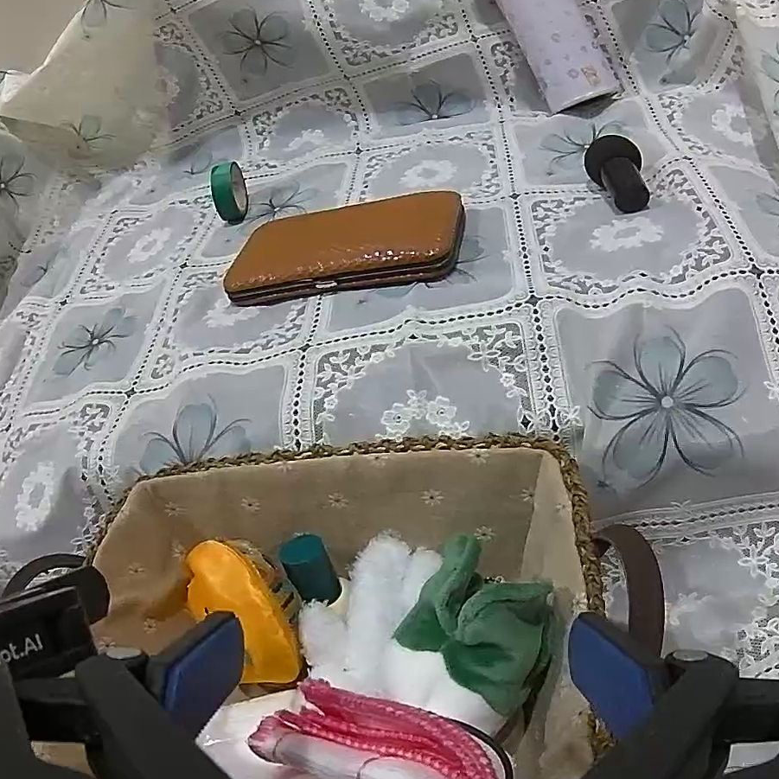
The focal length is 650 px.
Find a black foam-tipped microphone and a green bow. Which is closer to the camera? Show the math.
Black foam-tipped microphone: at (611, 157), depth ≈ 36.2 cm
Green bow: at (491, 637), depth ≈ 22.8 cm
Depths: 22.8 < 36.2
Answer: green bow
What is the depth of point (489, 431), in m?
0.294
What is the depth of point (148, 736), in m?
0.067
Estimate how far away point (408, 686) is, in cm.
24.0
